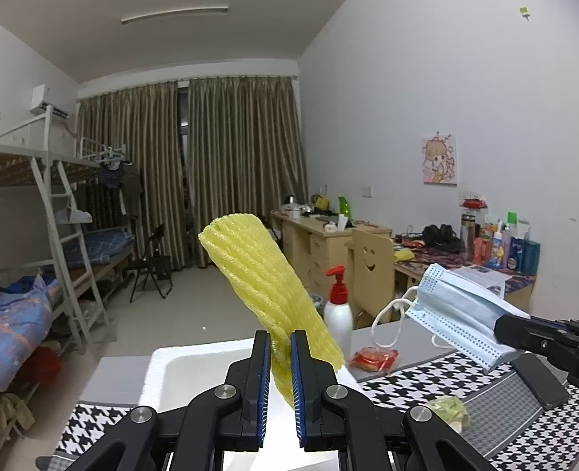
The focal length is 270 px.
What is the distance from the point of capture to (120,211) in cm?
327.3

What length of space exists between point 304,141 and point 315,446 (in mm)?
4035

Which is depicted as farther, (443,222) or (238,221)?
(443,222)

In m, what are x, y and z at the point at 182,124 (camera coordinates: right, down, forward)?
(-1.520, -1.645, 3.538)

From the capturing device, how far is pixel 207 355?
23.7 centimetres

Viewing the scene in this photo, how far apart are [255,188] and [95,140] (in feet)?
8.32

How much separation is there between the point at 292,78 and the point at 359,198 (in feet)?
8.12

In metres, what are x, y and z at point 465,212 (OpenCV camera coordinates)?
(0.872, -0.136, 1.155)

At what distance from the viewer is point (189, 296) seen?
2.72 meters

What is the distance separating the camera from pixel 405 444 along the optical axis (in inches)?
2.21

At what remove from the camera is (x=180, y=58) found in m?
3.15

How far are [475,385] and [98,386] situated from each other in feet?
2.23

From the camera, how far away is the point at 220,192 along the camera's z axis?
3672 mm

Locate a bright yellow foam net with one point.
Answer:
[264, 282]

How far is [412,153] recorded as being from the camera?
1718mm

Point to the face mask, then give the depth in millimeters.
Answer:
(454, 309), 160 millimeters

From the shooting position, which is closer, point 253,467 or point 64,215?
point 253,467

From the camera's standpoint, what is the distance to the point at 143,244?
3.44 m

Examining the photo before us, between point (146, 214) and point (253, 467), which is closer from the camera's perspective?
point (253, 467)
